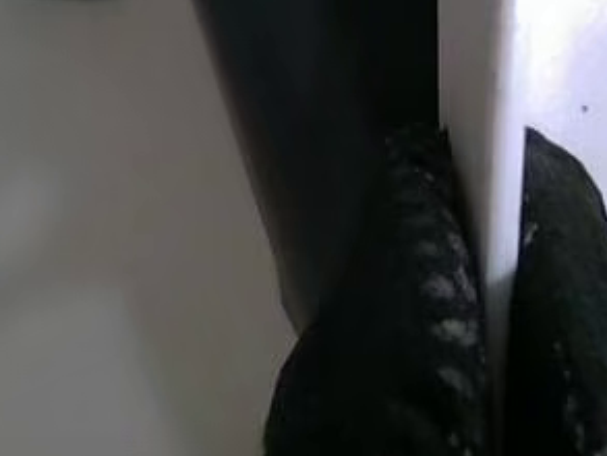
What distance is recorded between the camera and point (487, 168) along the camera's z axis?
71mm

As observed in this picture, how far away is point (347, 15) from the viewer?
104mm

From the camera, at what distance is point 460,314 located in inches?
2.45

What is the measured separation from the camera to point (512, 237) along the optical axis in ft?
0.229

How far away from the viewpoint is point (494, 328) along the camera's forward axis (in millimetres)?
70

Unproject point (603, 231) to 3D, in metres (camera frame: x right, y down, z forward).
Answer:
(0.025, 0.000, 0.069)

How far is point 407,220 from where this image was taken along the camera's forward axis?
0.067m

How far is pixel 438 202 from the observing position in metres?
0.069

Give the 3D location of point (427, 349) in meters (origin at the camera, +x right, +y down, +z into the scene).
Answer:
(0.009, 0.008, 0.060)

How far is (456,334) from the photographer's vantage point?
0.061 metres

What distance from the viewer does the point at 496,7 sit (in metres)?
0.066
